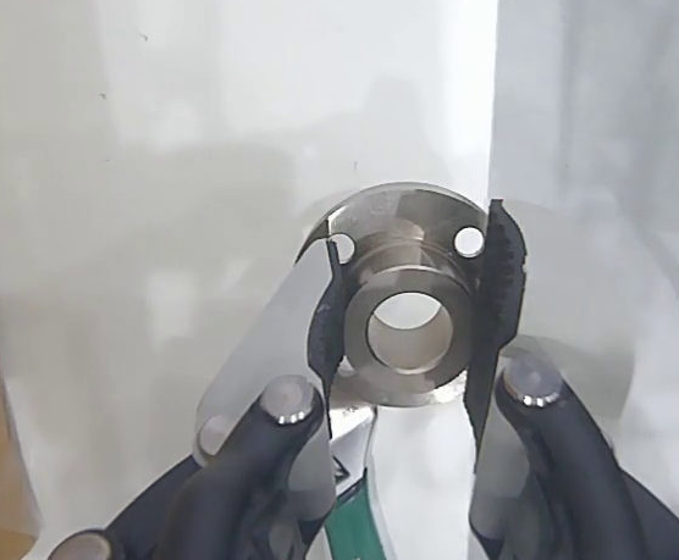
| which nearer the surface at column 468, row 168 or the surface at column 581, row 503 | The surface at column 581, row 503 |
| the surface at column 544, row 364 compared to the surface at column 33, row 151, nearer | The surface at column 544, row 364 |
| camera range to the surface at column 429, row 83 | 175 mm |
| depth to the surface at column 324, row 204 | 188 mm |
